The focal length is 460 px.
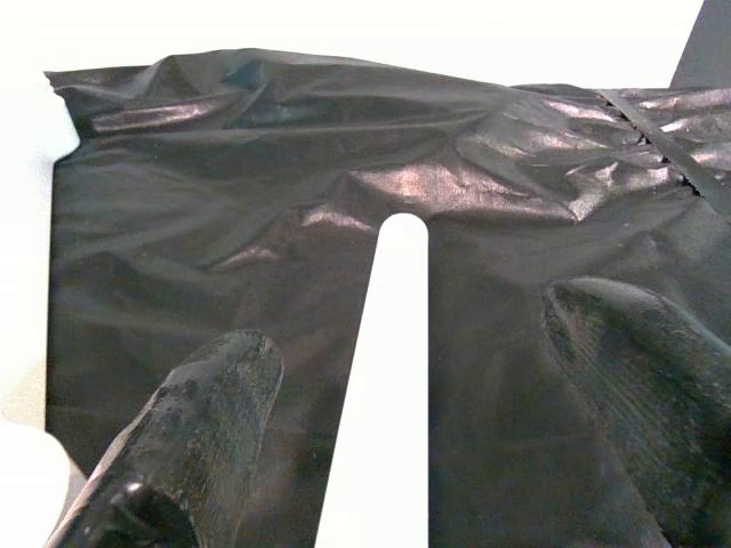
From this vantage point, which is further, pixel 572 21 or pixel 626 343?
pixel 572 21

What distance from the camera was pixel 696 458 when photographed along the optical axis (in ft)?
0.20

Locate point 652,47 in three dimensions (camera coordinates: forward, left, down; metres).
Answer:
(0.449, -0.279, -0.216)

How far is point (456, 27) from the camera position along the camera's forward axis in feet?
1.53

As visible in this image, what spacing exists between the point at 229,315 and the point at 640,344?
0.16 m

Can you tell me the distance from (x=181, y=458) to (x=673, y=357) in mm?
68

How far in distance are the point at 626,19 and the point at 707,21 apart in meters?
0.07

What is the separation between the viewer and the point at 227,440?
0.231 ft

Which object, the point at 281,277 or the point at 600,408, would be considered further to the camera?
the point at 281,277

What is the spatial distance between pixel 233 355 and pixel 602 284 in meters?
0.07

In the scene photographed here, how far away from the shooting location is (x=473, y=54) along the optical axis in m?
0.48

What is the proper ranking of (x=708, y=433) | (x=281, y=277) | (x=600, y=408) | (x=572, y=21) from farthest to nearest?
1. (x=572, y=21)
2. (x=281, y=277)
3. (x=600, y=408)
4. (x=708, y=433)

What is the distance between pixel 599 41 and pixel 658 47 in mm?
56

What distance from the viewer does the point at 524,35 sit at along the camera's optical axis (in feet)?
1.52

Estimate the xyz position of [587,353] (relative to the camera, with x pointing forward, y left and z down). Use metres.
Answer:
(0.084, -0.040, 0.016)

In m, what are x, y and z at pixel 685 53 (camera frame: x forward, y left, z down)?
(0.448, -0.310, -0.209)

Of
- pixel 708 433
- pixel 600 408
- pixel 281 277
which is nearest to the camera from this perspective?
pixel 708 433

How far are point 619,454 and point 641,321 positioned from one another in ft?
0.08

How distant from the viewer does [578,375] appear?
89mm

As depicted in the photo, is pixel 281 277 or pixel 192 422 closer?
pixel 192 422

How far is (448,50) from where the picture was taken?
0.48 meters

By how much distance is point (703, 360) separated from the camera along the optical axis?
0.06 metres

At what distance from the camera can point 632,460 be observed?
7.3cm
